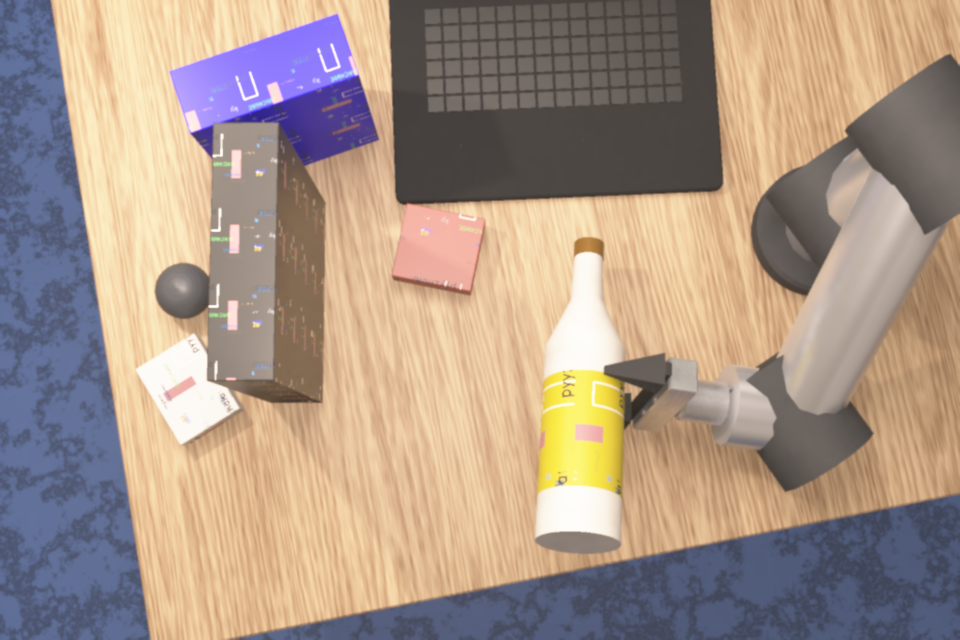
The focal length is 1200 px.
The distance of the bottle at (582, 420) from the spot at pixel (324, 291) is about 32.2 cm.
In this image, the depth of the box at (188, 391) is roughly 118.7 cm.
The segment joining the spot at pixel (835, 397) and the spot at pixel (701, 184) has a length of 27.0 cm.
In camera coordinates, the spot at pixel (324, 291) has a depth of 122.6 cm.
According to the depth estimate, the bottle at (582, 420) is 106.3 cm from the camera.
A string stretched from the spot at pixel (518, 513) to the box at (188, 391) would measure 35.0 cm.
